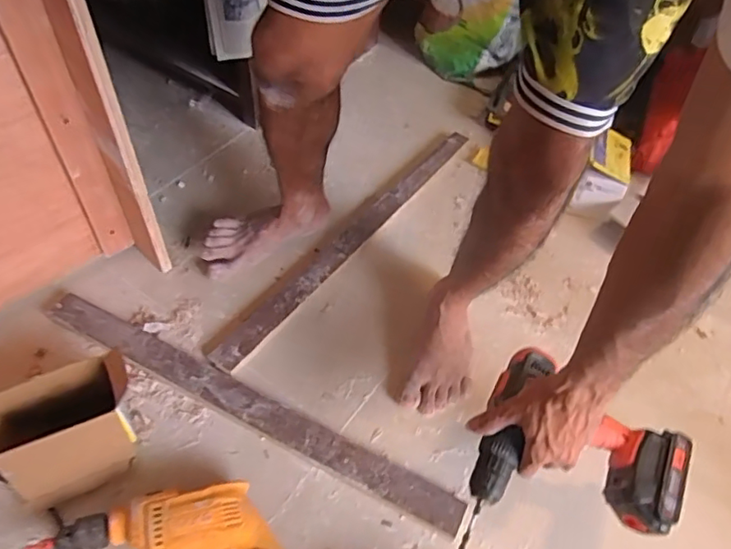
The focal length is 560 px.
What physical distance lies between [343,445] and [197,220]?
1.834 ft

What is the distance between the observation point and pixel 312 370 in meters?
0.89

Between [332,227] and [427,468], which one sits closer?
[427,468]

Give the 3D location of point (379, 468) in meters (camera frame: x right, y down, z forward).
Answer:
(0.019, 0.268, 0.772)

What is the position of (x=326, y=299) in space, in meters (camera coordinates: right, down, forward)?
(-0.069, 0.044, 0.979)

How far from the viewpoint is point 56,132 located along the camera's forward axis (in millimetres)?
788

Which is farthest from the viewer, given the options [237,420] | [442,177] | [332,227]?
[442,177]

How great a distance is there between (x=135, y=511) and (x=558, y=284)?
0.77 m

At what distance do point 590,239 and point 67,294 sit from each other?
3.126ft

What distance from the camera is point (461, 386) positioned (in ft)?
2.85

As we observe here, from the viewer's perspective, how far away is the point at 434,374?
2.848 ft

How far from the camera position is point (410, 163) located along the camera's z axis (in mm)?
1204

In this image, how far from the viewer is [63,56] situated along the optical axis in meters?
0.72

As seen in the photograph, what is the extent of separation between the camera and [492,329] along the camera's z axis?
3.125 feet

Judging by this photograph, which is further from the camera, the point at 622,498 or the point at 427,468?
the point at 427,468

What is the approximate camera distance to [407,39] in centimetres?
149.7

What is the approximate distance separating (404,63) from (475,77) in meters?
0.19

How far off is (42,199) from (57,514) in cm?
45.7

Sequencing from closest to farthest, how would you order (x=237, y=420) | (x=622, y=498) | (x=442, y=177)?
(x=622, y=498) → (x=237, y=420) → (x=442, y=177)

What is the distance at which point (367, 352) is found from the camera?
0.92 m

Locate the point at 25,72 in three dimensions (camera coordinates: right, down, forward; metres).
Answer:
(-0.439, -0.260, 0.719)

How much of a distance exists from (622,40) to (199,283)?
30.29 inches

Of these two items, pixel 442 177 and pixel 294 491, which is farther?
pixel 442 177
